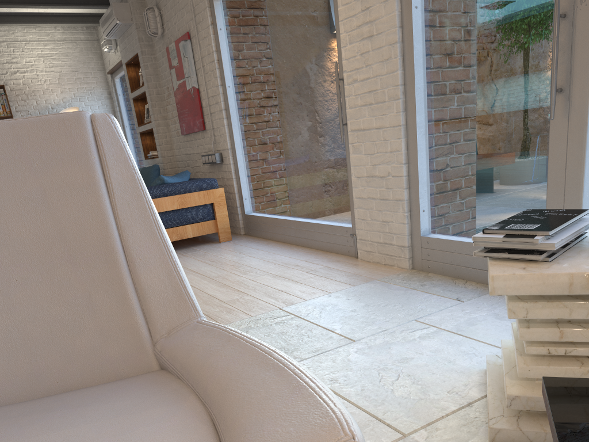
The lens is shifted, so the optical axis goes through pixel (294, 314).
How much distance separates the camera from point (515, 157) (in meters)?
2.51

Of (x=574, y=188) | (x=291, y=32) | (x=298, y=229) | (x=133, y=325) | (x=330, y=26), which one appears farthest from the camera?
(x=298, y=229)

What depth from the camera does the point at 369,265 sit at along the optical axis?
3504 millimetres

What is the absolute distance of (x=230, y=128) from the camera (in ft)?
16.5

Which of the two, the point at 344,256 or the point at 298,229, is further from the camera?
the point at 298,229

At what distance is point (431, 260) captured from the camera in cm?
311

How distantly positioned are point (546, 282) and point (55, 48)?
9052 mm

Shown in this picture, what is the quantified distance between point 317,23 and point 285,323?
7.59 ft

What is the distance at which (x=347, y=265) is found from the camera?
3598 mm

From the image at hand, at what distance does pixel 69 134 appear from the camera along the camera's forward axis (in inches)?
45.3

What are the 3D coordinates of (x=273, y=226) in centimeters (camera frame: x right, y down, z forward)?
(-20, -84, 479)

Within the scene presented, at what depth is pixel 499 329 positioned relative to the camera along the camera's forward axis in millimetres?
2181

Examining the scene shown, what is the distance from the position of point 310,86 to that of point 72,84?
20.0 feet

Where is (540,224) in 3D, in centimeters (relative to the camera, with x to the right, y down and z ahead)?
(67, -25, 137)

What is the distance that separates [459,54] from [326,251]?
1.81 metres

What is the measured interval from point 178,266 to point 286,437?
635 mm

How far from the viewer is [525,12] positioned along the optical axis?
2275 mm

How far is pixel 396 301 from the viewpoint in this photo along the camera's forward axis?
2.70 m

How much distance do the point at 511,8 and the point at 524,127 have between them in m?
0.54

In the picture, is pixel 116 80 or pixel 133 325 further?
pixel 116 80

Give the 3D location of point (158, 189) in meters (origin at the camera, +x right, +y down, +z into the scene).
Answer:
(-1.27, -1.17, 4.68)

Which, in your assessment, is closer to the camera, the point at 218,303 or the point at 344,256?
the point at 218,303

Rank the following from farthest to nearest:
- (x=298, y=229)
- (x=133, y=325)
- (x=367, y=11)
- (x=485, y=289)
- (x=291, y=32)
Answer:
(x=298, y=229) > (x=291, y=32) > (x=367, y=11) > (x=485, y=289) > (x=133, y=325)
